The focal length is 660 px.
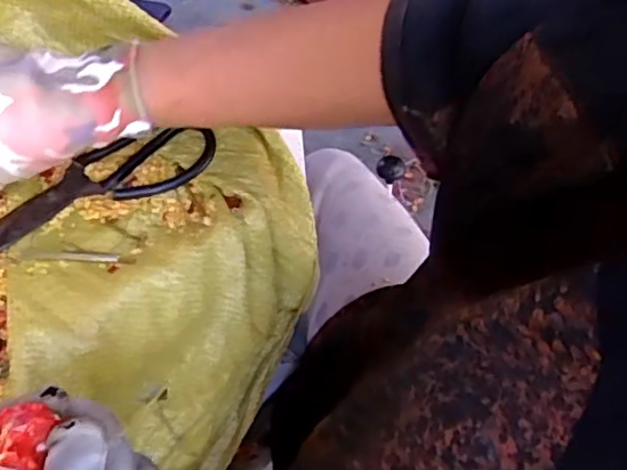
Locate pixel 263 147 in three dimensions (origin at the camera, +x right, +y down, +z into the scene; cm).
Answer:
(-3.8, -6.5, 49.5)

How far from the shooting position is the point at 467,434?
27.4 cm

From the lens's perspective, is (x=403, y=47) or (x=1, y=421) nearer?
(x=1, y=421)

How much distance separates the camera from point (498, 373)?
288 millimetres

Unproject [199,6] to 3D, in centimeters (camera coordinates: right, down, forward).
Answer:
(-30.7, -61.6, 178.2)

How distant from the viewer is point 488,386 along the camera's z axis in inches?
11.18

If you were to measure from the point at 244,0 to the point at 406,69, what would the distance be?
5.033 ft

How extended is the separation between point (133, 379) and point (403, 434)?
0.656ft

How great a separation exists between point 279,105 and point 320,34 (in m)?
0.05

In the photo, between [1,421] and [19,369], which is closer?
[1,421]

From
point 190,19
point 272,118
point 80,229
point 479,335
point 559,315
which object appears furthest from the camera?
point 190,19

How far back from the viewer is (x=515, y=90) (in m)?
0.31

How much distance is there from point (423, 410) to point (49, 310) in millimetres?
231

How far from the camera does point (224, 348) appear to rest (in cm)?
46.3

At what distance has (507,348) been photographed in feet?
0.96

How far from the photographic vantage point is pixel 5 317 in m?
0.40

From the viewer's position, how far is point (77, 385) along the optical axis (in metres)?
0.40

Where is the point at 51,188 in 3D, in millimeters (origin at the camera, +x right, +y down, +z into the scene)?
(-179, -32, 451)

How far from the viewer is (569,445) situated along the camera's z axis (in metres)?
0.24

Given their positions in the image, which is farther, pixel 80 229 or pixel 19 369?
pixel 80 229

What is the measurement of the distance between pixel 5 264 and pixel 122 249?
72 mm

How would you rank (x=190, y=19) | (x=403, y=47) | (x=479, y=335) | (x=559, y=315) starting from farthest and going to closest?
(x=190, y=19) → (x=403, y=47) → (x=479, y=335) → (x=559, y=315)

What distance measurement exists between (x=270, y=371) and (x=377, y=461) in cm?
23.1
